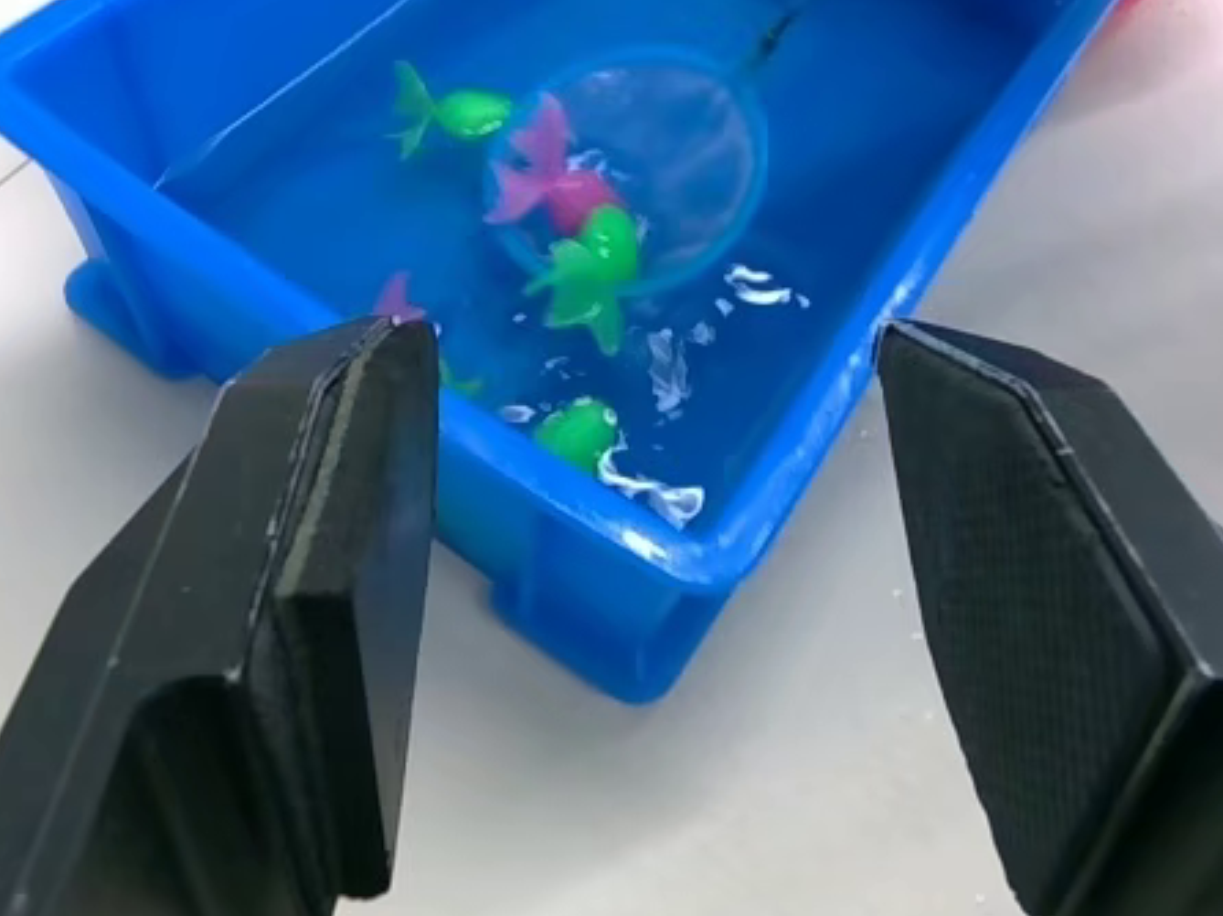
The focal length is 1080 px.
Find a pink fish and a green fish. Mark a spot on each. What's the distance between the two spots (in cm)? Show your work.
Pink fish: pixel (571, 193), depth ≈ 26.4 cm
Green fish: pixel (467, 116), depth ≈ 28.0 cm
Difference across the image ≈ 3.6 cm
Depth difference = 28.0 − 26.4 = 1.6 cm
Total distance = √(difference across the image² + depth difference²) = √(3.6² + 1.6²) = 3.9 cm
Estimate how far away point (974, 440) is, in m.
0.077
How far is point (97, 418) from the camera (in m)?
0.257
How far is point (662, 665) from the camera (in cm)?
21.1
